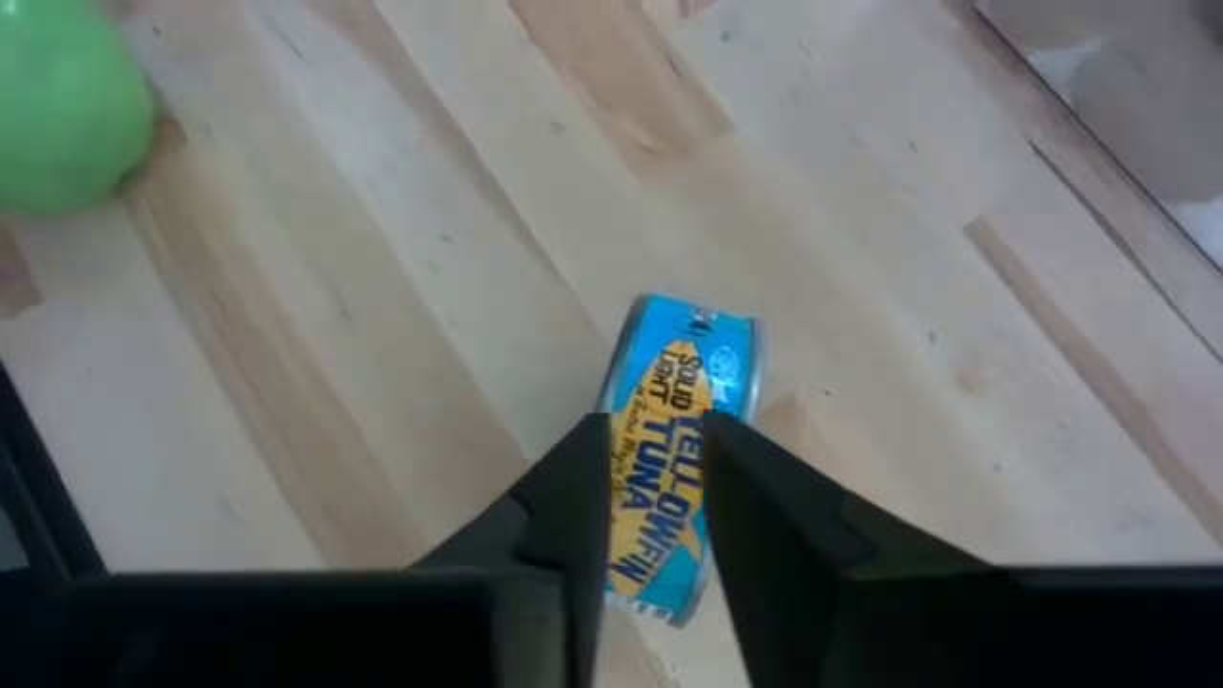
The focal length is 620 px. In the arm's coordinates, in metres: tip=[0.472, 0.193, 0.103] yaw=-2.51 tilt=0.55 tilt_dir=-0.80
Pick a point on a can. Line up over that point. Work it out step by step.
Can: pixel (667, 450)
Going straight down, the gripper lands at: (667, 449)
Gap right in the image ~ 0.001 m
Gap up in the image ~ -0.001 m
Image right, in the arm's axes = (cos(yaw), sin(yaw)) = (cos(-2.51), sin(-2.51)) = (-0.807, -0.590)
Image up, in the arm's axes = (-sin(yaw), cos(yaw)) = (0.590, -0.807)
Move = gap right * image right + gap up * image up = 0.001 * (-0.807, -0.590) + (-0.001) * (0.590, -0.807) = (-0.001, 0.000) m
Goal = tip + move = (0.472, 0.193) + (-0.001, 0.000) = (0.471, 0.193) m
Distance to move = sqrt((-0.001)**2 + 0.000**2) = 0.001 m
Lined up before the move (within 0.02 m)? 0.001 < 0.02, so yes
